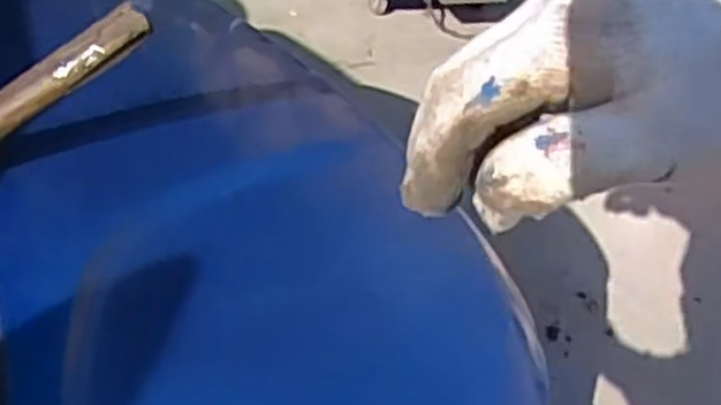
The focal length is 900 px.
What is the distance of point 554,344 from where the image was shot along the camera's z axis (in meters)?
1.91

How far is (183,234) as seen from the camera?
0.66m

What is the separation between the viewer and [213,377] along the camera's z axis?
22.81 inches

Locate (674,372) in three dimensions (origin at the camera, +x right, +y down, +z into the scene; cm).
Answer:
(65.5, 35.5, 191.1)

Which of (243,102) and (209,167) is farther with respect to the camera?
(243,102)

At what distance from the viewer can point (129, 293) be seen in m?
0.59

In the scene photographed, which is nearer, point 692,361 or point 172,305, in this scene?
point 172,305

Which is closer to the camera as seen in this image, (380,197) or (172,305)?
(172,305)

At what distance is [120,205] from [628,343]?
5.050ft

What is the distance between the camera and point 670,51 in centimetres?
30.9

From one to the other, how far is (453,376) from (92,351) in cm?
26.1

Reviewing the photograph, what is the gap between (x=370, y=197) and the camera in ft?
2.60

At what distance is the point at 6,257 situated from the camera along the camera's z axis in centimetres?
56.8

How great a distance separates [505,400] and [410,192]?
358mm

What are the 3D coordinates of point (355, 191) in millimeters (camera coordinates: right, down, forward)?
(-5, -10, 791)

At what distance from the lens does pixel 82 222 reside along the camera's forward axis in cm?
61.7

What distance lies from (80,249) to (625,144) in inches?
15.90

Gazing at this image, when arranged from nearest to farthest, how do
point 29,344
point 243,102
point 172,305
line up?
point 29,344 < point 172,305 < point 243,102

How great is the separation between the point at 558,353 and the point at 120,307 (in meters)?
1.47

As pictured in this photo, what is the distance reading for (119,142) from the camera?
2.347 ft

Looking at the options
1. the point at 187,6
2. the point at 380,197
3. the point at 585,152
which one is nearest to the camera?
the point at 585,152

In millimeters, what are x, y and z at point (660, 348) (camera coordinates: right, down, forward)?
(641, 312, 1955)

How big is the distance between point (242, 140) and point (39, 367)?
33.5cm
